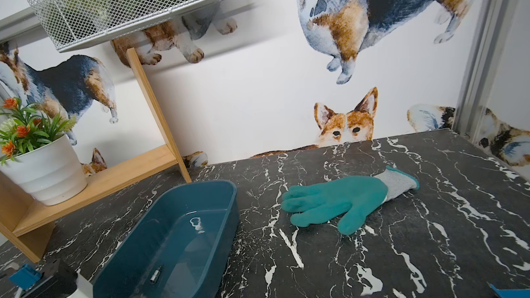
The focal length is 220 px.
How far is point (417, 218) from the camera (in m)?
0.327
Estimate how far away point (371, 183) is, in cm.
38.0
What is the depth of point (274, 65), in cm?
52.3
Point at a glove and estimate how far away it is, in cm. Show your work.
Pixel: (339, 203)
Endpoints: (291, 216), (402, 193)
Size in the image = √((402 - 291)² + (216 - 193)²) = 113 px
Real size ≈ 18.9 cm
Distance from the camera = focal length × real size / size in the image = 220 × 18.9 / 113 = 36.8 cm
